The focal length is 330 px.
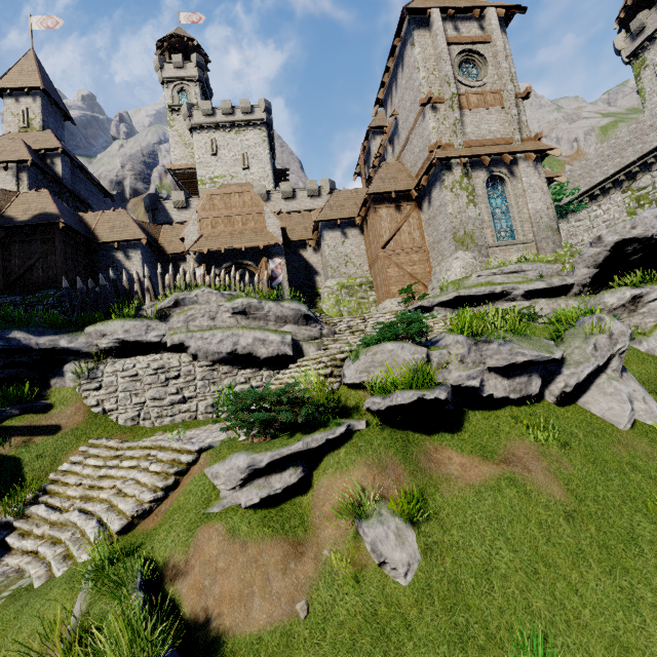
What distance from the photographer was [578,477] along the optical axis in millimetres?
6742

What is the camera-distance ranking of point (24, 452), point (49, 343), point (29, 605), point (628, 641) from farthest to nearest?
point (49, 343) > point (24, 452) > point (29, 605) > point (628, 641)

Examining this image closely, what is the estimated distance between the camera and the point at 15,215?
1823 centimetres

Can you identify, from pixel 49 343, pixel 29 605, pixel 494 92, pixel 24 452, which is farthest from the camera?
pixel 494 92

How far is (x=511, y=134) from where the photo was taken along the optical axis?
59.9 feet

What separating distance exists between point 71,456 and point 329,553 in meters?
9.41

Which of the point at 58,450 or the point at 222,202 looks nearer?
the point at 58,450

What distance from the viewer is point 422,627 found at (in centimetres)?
488

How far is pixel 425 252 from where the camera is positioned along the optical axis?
20172 mm

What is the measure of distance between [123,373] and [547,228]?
21.3m

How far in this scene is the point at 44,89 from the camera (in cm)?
2823

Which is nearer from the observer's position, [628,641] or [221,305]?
[628,641]

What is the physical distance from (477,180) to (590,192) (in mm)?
15789

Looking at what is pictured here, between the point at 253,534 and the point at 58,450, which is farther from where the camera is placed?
the point at 58,450

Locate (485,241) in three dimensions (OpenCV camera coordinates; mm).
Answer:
(8161, -4522, 17125)

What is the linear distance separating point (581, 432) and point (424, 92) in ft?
62.4

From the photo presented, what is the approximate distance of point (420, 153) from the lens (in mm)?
19750

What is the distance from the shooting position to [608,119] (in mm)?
73188

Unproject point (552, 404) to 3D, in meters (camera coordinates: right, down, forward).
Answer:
(5.88, 2.00, 8.61)

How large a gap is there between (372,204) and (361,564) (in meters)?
18.7

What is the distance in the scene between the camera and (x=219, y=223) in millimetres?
22281

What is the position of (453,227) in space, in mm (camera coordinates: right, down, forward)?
(6567, -5324, 17297)

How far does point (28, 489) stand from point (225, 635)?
26.0ft
